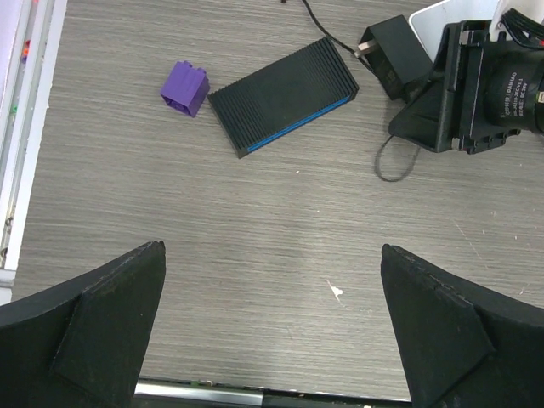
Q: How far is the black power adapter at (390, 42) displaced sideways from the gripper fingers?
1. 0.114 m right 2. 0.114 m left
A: 1
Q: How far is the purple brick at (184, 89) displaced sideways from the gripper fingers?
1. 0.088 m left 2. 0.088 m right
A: 1
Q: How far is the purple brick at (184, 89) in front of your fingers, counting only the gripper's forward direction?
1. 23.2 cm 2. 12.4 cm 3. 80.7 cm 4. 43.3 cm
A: 1
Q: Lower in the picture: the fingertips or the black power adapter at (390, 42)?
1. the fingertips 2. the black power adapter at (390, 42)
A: 1
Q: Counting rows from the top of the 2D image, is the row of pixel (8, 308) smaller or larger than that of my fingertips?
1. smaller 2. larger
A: 2
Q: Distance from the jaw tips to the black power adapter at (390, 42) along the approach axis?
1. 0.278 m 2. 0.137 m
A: 1
